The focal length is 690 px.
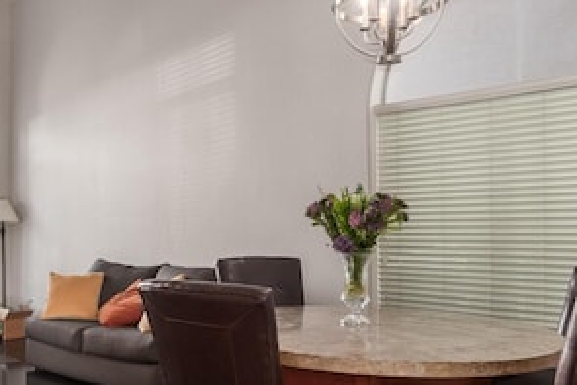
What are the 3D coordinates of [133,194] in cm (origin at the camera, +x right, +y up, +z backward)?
(-143, -2, -620)

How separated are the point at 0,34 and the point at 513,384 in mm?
6647

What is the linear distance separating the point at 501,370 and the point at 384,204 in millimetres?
863

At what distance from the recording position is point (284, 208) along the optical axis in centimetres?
511

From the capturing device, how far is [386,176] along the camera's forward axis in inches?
189

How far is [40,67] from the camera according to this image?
7.25 m

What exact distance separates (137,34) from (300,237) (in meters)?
2.61

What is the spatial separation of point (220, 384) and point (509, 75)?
302 centimetres

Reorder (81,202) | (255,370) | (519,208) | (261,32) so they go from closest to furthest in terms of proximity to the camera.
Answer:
(255,370) < (519,208) < (261,32) < (81,202)

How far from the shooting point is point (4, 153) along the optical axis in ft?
24.6

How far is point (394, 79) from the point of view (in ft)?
15.7

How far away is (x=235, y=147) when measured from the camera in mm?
5430

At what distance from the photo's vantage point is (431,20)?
14.9ft

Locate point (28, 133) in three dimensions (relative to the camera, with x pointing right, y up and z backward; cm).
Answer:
(-289, 66, -735)

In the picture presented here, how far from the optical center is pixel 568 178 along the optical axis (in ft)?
13.7

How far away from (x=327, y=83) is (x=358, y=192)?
214 centimetres

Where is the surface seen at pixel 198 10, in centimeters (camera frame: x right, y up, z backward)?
(-76, 151, -576)

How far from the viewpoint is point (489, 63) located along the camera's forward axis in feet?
14.5

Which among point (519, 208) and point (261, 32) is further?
point (261, 32)

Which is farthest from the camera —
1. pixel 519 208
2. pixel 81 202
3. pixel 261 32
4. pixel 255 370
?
pixel 81 202

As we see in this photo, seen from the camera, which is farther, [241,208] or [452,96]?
[241,208]

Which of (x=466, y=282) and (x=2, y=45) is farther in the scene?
(x=2, y=45)

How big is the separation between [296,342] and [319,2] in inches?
125
